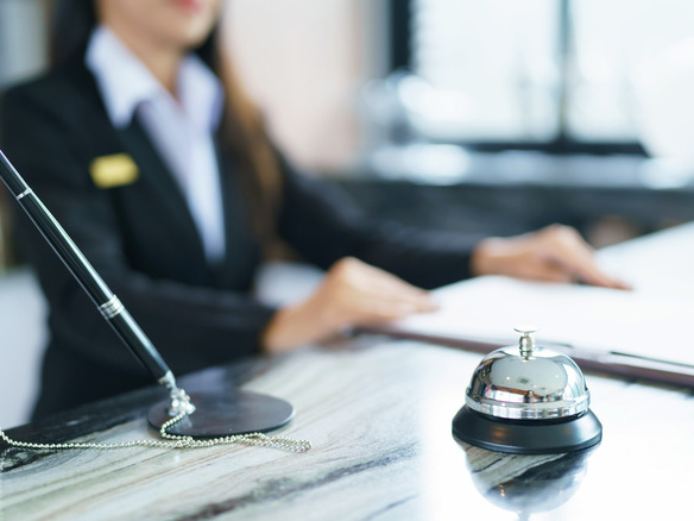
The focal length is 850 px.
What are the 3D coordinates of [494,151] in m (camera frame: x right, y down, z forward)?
(0.53, -0.39, 3.07)

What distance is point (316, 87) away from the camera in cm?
314

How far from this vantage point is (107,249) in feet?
3.73

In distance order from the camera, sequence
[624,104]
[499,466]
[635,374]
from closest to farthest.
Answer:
[499,466], [635,374], [624,104]

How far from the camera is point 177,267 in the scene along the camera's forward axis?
1339 millimetres

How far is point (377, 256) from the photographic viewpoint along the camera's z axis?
1465 mm

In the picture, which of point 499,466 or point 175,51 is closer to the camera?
point 499,466

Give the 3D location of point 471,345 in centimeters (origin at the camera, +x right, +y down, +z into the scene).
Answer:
(12, 9, 85)

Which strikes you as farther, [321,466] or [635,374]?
[635,374]

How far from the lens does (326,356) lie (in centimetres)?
85

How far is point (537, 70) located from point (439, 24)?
0.50 meters

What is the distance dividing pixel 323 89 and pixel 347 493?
2.77 metres

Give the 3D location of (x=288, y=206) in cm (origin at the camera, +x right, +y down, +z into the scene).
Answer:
(-11, -10, 160)

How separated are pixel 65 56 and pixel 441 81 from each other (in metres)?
2.08

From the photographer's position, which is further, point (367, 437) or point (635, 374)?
point (635, 374)

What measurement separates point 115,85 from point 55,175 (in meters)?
0.21

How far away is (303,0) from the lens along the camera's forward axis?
3068mm

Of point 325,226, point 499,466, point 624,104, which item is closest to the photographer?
point 499,466

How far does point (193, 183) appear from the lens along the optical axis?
1406 mm

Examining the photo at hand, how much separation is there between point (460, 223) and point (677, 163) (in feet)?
2.03

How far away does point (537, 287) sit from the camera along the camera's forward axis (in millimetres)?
1120

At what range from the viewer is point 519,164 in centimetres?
272

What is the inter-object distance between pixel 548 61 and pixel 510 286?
1.99 m
